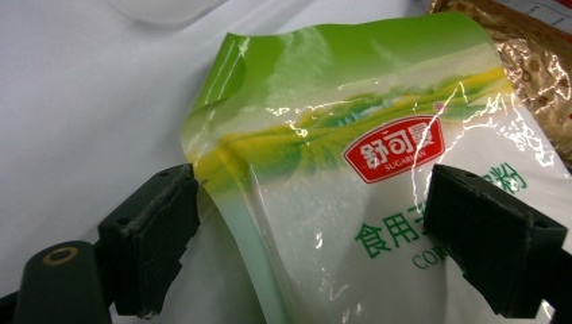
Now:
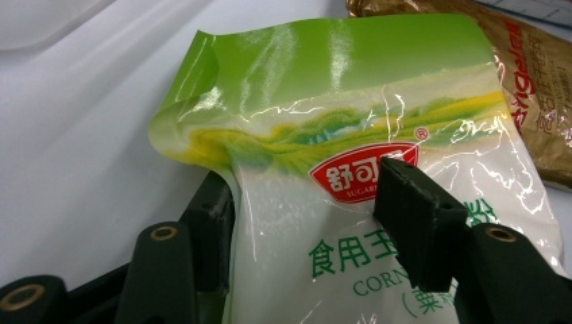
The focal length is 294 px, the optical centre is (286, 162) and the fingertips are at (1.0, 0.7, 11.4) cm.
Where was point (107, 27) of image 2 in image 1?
[229, 16]
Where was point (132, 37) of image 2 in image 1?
[249, 25]
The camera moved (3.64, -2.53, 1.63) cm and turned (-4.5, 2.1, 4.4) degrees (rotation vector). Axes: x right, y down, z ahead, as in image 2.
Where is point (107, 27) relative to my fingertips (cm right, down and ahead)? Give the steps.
In image 1: (229, 16)
Lens distortion: small
Corrected for the turn = (229, 16) rotated by (4.5, -2.1, -4.4) degrees = (202, -10)
Parallax in x = 202 − 107 = 95 px
Pixels from centre = 202 − 286 = -84 px
Depth = (focal length × move right − pixels from centre × move ahead) ÷ parallax = (294 × 3.64 − (-84) × 1.63) ÷ 95 = (1070.16 − (-136.92)) ÷ 95 = 1207.08 ÷ 95 = 12.7 cm
Right of the camera = (x − centre x) × depth ÷ focal length = (107 − 286) × 12.7 ÷ 294 = -7.7 cm
Down from the camera = (y − centre y) × depth ÷ focal length = (27 − 162) × 12.7 ÷ 294 = -5.8 cm
Offset = (right, down, depth) − fingertips = (-7.7, -5.8, 12.7) − (1.0, 0.7, 11.4) = (-8.7, -6.5, 1.3) cm
Is that point where the fingertips would close? no
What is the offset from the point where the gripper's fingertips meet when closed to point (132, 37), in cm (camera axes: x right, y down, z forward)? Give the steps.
In image 1: (249, 25)
Lens distortion: small
Corrected for the turn = (249, 25) rotated by (4.5, -2.1, -4.4) degrees = (224, -1)
Parallax in x = 224 − 132 = 92 px
Pixels from centre = 224 − 286 = -62 px
Depth = (focal length × move right − pixels from centre × move ahead) ÷ parallax = (294 × 3.64 − (-62) × 1.63) ÷ 92 = (1070.16 − (-101.06)) ÷ 92 = 1171.22 ÷ 92 = 12.7 cm
Right of the camera = (x − centre x) × depth ÷ focal length = (132 − 286) × 12.7 ÷ 294 = -6.7 cm
Down from the camera = (y − centre y) × depth ÷ focal length = (37 − 162) × 12.7 ÷ 294 = -5.4 cm
Offset = (right, down, depth) − fingertips = (-6.7, -5.4, 12.7) − (1.0, 0.7, 11.4) = (-7.7, -6.1, 1.3) cm
Is that point where the fingertips would close? no
